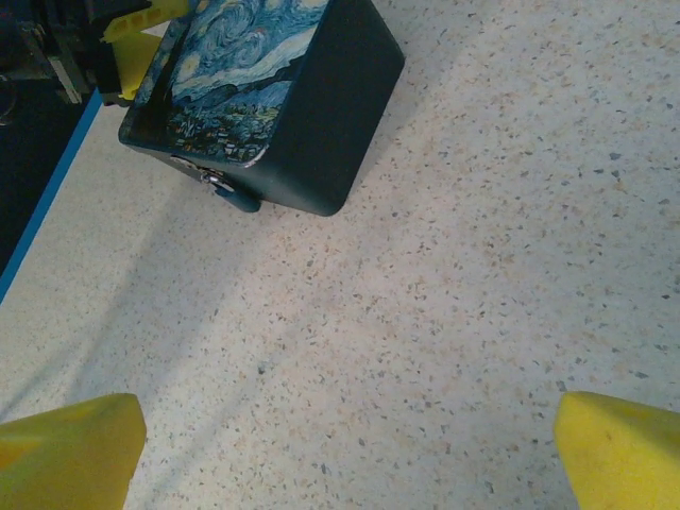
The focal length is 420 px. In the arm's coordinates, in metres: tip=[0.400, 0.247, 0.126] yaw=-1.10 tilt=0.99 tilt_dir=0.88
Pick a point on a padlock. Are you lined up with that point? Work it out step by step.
Padlock: at (219, 183)
Going straight down, the gripper lands at: (482, 426)
Gap right in the image ≈ -0.135 m
Gap up in the image ≈ 0.149 m
Image right, in the arm's axes = (cos(yaw), sin(yaw)) = (cos(-1.10), sin(-1.10)) = (0.454, -0.891)
Image up, in the arm's axes = (-sin(yaw), cos(yaw)) = (0.891, 0.454)
Move = gap right · image right + gap up · image up = -0.135 · (0.454, -0.891) + 0.149 · (0.891, 0.454) = (0.071, 0.188) m
Goal = tip + move = (0.400, 0.247) + (0.071, 0.188) = (0.471, 0.435) m
Length of the move = √(0.071² + 0.188²) = 0.201 m
Lined up (within 0.02 m)? 0.201 ≥ 0.02, so no
